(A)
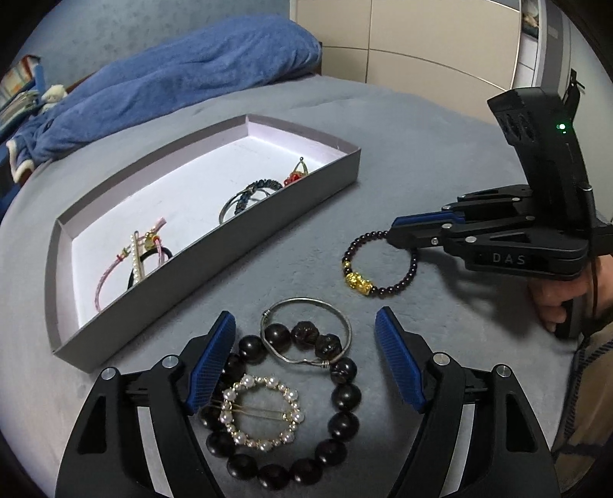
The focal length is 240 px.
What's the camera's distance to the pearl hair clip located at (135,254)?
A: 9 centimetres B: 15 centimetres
B
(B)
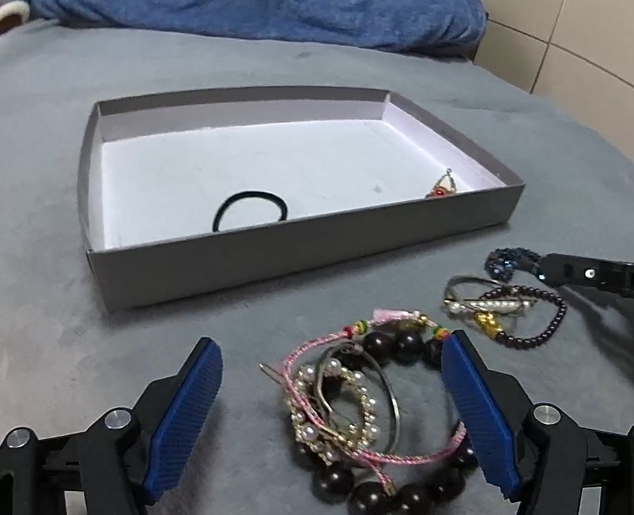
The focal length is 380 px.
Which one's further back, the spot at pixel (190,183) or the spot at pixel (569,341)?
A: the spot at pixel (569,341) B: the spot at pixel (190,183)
B
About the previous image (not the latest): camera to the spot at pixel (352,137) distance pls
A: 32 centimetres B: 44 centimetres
A
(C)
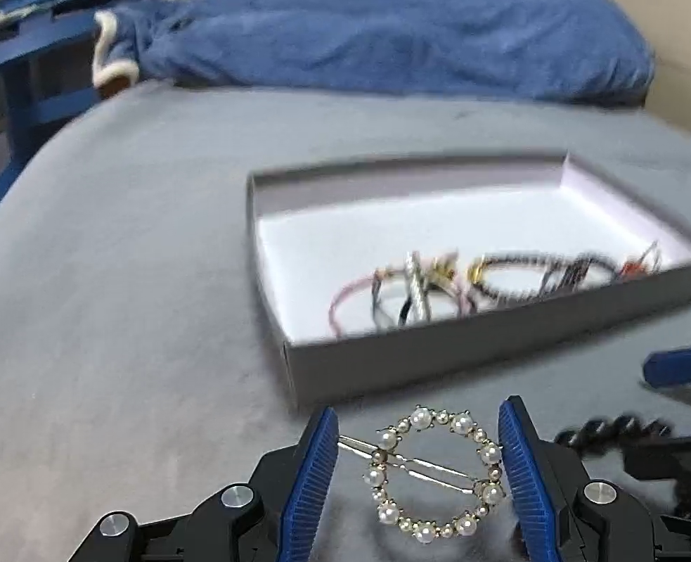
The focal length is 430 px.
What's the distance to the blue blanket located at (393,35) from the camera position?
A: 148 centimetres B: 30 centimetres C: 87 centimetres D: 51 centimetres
C
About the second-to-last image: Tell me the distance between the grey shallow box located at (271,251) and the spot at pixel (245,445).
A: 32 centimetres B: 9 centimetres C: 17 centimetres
B
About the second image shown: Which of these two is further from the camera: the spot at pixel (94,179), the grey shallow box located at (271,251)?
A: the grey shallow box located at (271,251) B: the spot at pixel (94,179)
B
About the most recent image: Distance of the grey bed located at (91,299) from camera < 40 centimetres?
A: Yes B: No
A
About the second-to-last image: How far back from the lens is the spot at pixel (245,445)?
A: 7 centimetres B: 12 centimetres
B
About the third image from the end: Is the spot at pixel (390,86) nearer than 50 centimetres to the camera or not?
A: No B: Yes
A
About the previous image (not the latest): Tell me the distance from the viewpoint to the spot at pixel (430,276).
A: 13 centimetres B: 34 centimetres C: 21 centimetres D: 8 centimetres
C
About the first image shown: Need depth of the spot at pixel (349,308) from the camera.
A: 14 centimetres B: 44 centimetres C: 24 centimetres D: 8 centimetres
A
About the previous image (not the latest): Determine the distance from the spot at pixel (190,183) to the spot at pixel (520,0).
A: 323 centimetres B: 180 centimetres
B
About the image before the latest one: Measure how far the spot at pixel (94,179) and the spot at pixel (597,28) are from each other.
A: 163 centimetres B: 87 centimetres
A
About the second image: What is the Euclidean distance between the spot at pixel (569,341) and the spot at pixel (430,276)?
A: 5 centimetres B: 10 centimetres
B
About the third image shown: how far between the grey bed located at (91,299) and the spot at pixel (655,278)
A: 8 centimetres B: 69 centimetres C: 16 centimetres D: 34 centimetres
D
